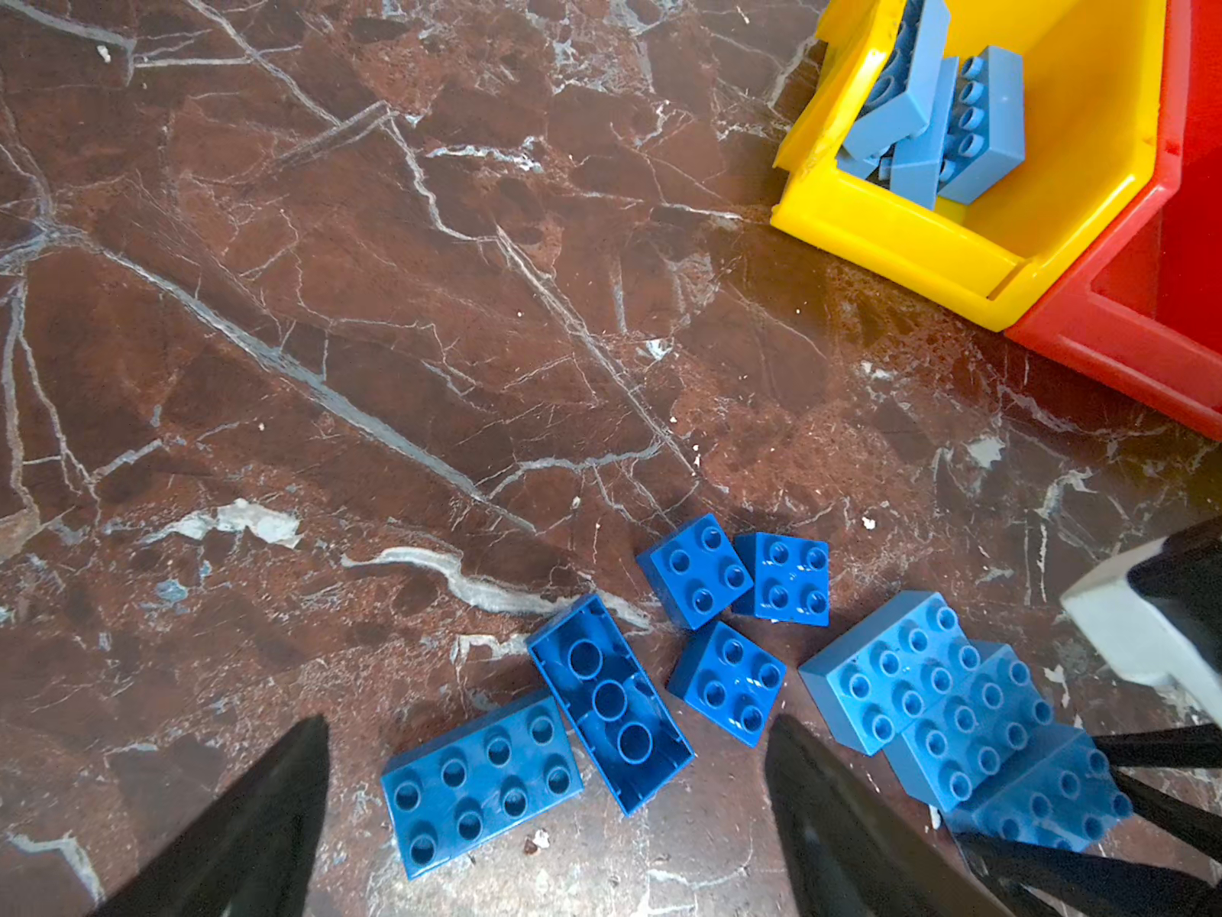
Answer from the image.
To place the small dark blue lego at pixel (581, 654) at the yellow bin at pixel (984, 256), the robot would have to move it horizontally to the right in the image.
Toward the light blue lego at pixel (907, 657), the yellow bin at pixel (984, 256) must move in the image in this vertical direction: down.
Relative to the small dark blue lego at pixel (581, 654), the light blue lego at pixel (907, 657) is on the right in the image.
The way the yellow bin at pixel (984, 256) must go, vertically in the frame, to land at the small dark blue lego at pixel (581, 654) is down.
